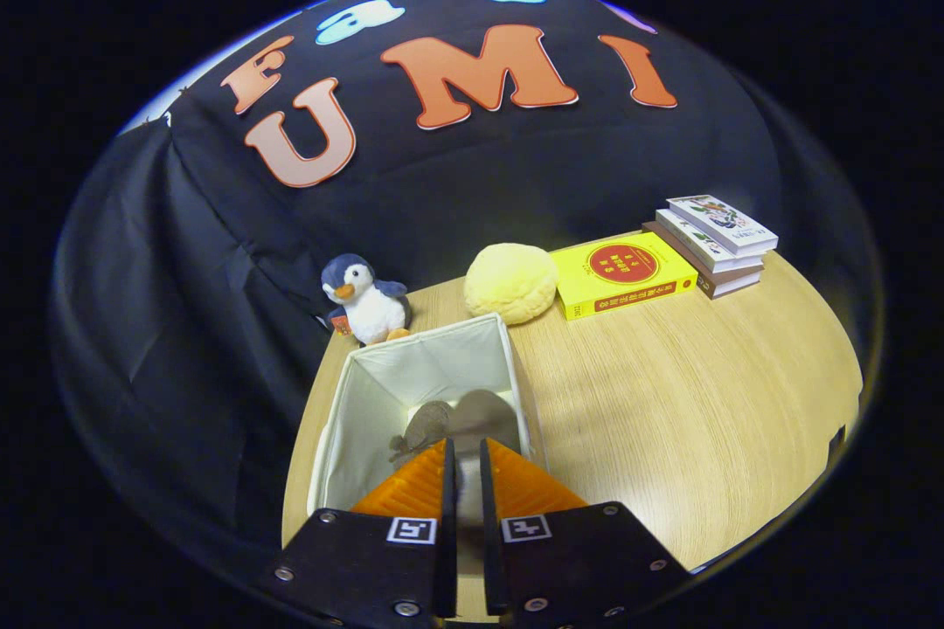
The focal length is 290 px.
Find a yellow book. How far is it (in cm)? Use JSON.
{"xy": [622, 275], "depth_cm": 45.1}
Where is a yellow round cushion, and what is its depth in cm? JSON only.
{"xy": [510, 281], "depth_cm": 43.2}
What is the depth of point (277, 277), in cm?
76.7
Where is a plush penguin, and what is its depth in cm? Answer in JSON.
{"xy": [364, 301], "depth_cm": 52.1}
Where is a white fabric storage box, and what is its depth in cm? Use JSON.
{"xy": [369, 411], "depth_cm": 32.9}
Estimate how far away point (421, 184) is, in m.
0.590
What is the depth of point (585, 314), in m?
0.462
